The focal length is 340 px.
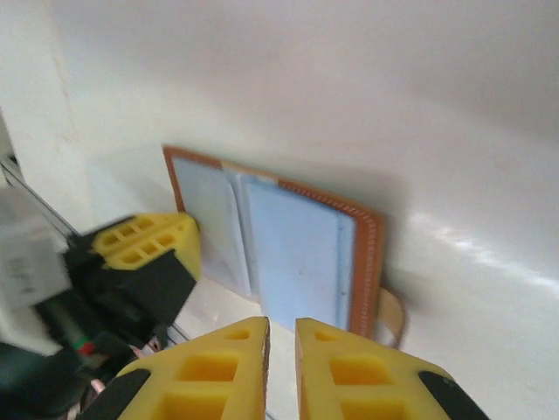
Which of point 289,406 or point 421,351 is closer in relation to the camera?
point 421,351

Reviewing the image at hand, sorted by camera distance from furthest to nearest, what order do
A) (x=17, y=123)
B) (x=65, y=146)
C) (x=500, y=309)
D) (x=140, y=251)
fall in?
(x=17, y=123) → (x=65, y=146) → (x=140, y=251) → (x=500, y=309)

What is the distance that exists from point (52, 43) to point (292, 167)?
0.254m

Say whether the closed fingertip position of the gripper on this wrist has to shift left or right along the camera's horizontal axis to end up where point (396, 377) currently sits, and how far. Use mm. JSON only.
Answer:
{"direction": "right", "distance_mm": 20}

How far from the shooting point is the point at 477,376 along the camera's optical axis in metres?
0.159

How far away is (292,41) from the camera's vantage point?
150mm

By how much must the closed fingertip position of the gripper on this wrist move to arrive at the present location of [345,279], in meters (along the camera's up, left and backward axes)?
(0.000, -0.031, -0.071)

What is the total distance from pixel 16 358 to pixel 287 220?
5.96 inches

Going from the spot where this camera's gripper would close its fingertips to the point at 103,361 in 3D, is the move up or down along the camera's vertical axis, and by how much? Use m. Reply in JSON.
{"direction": "down", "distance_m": 0.043}

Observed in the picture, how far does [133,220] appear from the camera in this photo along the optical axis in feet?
0.754

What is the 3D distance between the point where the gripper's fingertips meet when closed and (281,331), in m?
0.157

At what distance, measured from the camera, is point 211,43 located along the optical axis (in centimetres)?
17.9

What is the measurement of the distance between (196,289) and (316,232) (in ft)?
0.556

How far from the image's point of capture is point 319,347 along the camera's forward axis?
7.3 centimetres

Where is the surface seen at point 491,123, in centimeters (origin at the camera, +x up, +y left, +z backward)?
(3.0, -7.3, -11.7)

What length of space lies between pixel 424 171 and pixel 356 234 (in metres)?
0.038

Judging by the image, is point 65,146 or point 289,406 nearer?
point 289,406

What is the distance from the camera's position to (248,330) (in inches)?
3.21

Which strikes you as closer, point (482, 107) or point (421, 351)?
point (482, 107)

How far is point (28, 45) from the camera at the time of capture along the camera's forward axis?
31.8cm

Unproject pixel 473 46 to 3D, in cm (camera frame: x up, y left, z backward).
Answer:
(5.3, -6.4, -11.1)

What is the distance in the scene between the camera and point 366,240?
0.146 metres

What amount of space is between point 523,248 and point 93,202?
379 mm

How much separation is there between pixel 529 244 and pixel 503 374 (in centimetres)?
6.6

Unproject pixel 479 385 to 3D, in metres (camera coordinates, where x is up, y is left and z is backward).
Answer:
(-0.082, -0.095, -0.160)

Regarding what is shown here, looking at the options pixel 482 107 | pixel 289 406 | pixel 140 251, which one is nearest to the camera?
pixel 482 107

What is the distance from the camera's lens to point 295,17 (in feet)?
0.476
